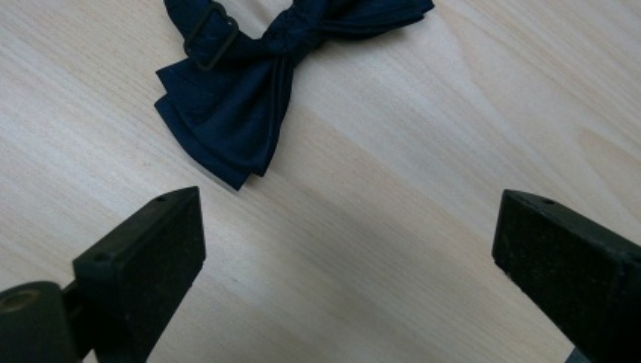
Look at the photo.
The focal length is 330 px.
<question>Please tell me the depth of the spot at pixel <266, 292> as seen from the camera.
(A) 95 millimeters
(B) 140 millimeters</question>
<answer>B</answer>
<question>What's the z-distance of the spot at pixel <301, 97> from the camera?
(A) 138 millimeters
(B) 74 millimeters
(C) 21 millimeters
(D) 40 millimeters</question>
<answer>A</answer>
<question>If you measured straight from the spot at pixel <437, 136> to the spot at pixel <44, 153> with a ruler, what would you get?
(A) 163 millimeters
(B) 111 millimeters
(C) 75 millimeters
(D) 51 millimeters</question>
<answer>A</answer>
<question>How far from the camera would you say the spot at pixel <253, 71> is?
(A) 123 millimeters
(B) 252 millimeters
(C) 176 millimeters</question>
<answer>A</answer>
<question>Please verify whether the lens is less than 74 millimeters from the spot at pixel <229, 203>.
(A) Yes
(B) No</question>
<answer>B</answer>
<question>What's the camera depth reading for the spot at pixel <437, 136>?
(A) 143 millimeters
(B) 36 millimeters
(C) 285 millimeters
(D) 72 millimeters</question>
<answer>A</answer>
